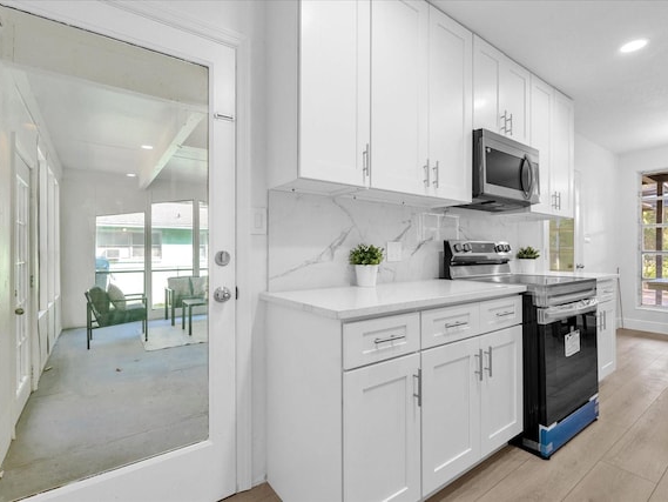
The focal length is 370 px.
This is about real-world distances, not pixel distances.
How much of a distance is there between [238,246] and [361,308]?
28.2 inches

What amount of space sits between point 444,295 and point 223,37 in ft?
4.99

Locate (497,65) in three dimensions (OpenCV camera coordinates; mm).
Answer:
(1110, -1260, 2463)

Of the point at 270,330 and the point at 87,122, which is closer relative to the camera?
the point at 87,122

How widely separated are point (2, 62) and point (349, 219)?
5.02ft

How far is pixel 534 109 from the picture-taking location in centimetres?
279

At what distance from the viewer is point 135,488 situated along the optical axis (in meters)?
1.49

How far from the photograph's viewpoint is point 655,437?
2.09m

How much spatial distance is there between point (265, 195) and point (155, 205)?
48 cm

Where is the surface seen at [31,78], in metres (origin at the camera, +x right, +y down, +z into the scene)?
(-1.07, -0.61, 1.36)

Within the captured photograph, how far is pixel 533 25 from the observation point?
7.25 ft

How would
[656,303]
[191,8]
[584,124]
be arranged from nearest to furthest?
1. [191,8]
2. [584,124]
3. [656,303]

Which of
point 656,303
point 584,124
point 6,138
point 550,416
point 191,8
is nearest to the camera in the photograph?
point 6,138

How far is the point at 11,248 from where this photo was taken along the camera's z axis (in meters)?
1.34

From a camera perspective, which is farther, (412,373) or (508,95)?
(508,95)

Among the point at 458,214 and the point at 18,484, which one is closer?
the point at 18,484

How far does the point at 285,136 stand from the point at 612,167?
544 cm

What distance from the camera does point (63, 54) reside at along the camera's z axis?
1400 mm

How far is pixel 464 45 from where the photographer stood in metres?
2.22

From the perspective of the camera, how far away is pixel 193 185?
5.49 feet

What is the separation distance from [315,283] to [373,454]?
874 mm

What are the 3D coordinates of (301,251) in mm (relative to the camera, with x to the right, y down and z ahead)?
(-169, 0, 1930)

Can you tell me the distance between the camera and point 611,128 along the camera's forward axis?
406 centimetres
